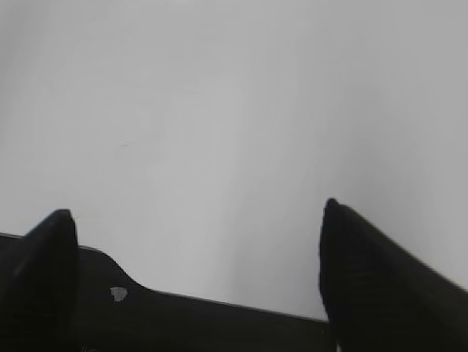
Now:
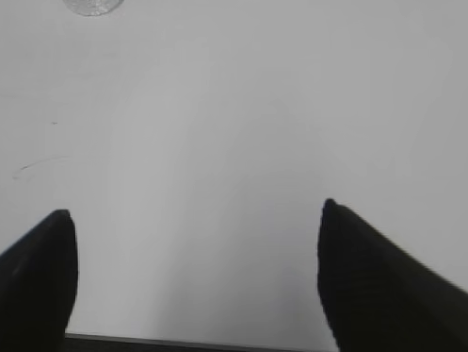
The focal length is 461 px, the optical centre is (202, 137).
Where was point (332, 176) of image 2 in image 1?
[404, 170]
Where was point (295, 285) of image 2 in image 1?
hidden
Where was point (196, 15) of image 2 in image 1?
out of view
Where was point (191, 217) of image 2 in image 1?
[266, 200]
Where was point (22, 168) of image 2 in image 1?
[121, 145]
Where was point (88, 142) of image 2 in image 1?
[176, 124]
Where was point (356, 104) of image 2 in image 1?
[436, 97]
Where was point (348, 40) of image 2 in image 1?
[436, 27]
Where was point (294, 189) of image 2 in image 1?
[364, 180]
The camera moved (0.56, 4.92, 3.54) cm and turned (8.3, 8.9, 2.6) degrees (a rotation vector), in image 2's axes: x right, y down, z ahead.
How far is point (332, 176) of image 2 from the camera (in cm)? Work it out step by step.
Same point in image 1: (404, 170)
Lens distortion: small
Corrected for the turn = (404, 170) rotated by (-8.3, -8.9, -2.6) degrees = (329, 227)
Parallax in y = 227 - 176 = 51 px
Pixels from centre = 227 - 137 = 90 px
Depth = (focal length * move down - pixels from centre * move ahead) / parallax = (461 * 4.92 - 90 * 3.54) / 51 = (2268.12 - 318.6) / 51 = 1949.52 / 51 = 38.2 cm
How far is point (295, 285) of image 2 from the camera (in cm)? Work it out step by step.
Same point in image 1: hidden, so can't triangulate
Depth by eye ≈ 32.5 cm
